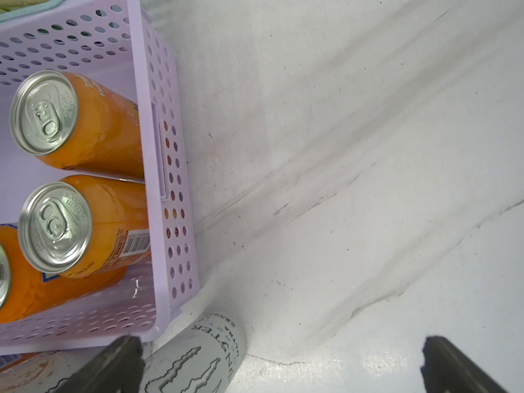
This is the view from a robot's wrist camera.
Question: Robot, is the Monster can at (187, 381) under 17 cm from your finger tips? Format: JSON
Answer: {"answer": true}

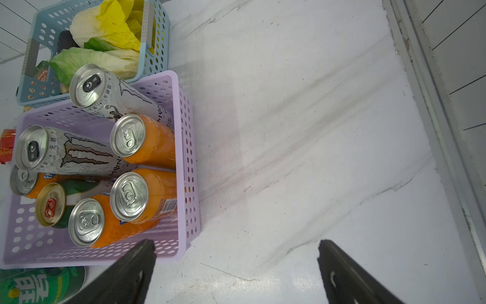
Question: Robot, is the silver-white cans at (78, 155) under 11 cm from your finger tips? Format: JSON
Answer: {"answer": false}

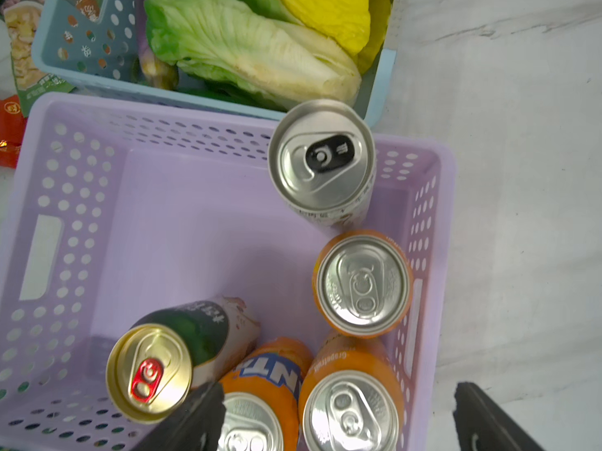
Question: Robot, is the basket at (62, 185) under 15 cm from your finger tips? Format: JSON
Answer: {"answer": false}

